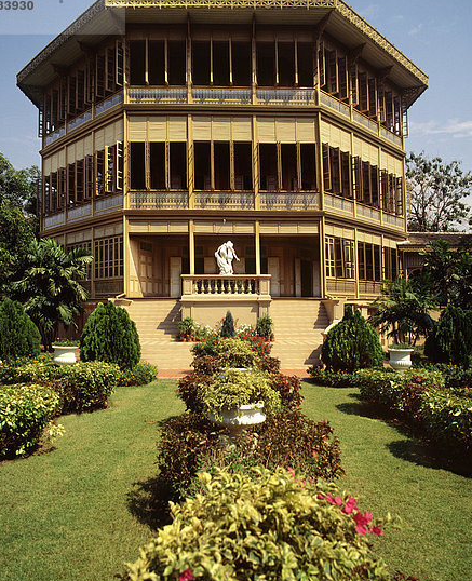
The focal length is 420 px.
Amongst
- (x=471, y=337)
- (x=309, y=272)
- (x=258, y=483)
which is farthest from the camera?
(x=309, y=272)

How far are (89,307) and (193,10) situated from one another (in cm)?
1387

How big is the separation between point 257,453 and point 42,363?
6564 mm

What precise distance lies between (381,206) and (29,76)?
20632 mm

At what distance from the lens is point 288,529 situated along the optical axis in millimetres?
2175

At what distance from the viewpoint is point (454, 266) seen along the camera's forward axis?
18676mm

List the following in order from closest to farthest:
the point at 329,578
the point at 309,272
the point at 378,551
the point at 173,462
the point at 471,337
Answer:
the point at 329,578 < the point at 378,551 < the point at 173,462 < the point at 471,337 < the point at 309,272

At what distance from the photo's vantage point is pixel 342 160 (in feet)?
67.2

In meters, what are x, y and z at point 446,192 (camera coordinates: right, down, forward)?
(17.96, -8.36, 35.83)

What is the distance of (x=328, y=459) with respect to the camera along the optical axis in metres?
4.47

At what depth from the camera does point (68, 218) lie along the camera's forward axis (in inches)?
852

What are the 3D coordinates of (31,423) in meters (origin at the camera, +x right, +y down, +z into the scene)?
(-2.87, 1.87, 5.84)

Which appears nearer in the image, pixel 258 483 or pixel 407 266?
pixel 258 483

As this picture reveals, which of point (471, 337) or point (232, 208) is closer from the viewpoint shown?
point (471, 337)

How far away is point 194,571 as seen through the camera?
1910mm

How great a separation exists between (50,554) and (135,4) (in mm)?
20125

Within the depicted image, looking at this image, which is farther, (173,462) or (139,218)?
(139,218)

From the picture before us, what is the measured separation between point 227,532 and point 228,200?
1738 cm

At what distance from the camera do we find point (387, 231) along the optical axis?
2310cm

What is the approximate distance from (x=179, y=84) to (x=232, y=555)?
68.8 feet

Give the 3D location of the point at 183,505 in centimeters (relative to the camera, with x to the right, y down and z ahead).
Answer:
(-35, 140, 276)

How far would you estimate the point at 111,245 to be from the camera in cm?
1912

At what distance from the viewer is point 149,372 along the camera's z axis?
11138 mm
